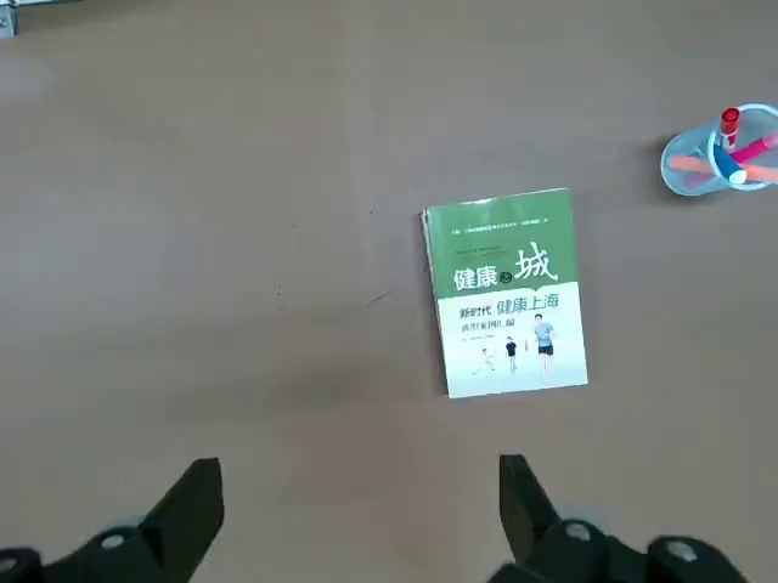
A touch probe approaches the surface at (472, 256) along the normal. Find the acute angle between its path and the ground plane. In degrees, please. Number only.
89
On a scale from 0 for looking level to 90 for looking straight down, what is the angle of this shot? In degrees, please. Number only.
85
